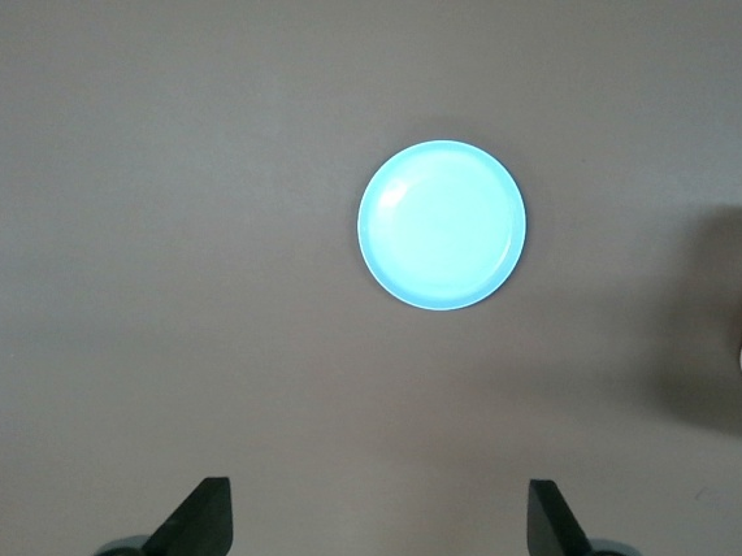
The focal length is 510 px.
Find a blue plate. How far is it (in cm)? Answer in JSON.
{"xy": [442, 211], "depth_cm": 56.5}
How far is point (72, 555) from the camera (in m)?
0.685
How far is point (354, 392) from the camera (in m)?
0.615
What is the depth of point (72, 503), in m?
0.671
